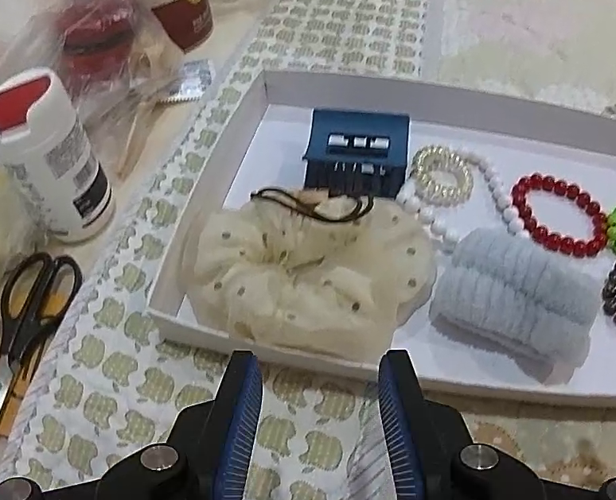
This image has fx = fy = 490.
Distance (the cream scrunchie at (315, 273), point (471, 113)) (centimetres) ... 18.4
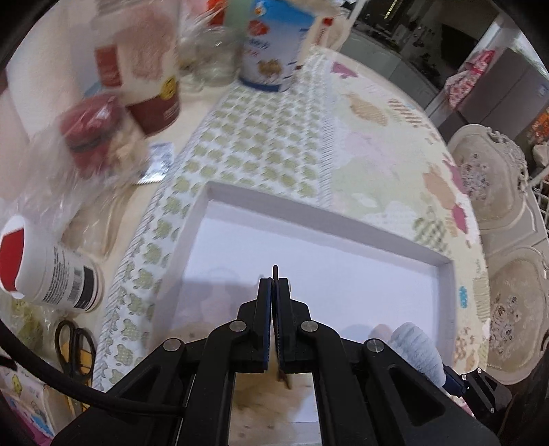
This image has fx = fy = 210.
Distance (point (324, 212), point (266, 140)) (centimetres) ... 12.9
